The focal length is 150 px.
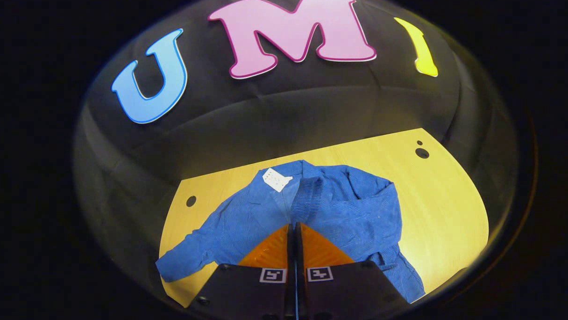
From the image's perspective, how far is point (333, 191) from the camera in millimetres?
351

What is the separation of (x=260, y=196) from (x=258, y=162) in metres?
0.187

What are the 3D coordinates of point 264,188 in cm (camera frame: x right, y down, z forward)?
(-5.9, 9.6, 43.6)

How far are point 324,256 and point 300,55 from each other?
1.263ft

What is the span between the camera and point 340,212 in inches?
10.60

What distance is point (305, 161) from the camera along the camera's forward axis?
1.485ft

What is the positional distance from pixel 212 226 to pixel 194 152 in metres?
0.304

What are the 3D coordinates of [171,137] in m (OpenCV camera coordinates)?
(-0.389, -0.093, 0.408)

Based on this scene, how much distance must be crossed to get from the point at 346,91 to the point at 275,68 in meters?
0.199

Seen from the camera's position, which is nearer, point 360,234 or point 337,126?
point 360,234

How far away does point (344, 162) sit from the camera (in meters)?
0.446

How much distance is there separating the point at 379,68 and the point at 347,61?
0.337ft

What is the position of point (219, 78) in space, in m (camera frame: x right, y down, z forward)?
(-0.162, -0.229, 0.299)

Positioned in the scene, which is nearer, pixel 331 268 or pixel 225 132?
pixel 331 268

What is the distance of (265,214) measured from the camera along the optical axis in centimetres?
36.6

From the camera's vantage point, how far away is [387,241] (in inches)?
7.59

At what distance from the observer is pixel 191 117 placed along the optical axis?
1.233 feet

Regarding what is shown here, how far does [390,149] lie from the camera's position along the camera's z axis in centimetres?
42.5

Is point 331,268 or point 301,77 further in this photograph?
point 301,77

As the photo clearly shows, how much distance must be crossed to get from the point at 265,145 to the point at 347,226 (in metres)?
0.375

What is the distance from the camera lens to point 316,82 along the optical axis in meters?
0.326

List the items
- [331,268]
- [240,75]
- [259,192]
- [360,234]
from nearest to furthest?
[331,268] → [360,234] → [240,75] → [259,192]

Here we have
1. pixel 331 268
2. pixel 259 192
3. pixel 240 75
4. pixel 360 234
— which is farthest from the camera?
pixel 259 192
